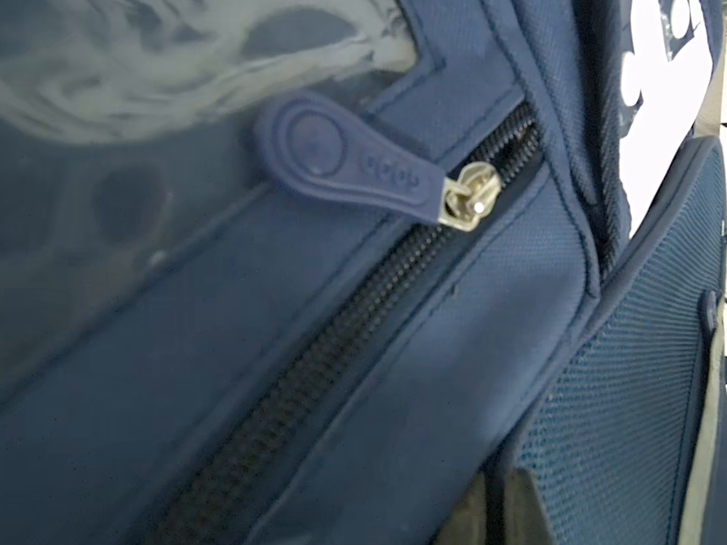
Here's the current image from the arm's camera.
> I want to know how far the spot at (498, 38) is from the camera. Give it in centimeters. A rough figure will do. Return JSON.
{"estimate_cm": 8}
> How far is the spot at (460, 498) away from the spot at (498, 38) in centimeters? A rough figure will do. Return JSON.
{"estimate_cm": 8}
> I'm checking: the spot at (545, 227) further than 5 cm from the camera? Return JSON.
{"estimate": true}
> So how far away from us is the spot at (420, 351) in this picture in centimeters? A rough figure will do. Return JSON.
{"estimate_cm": 8}
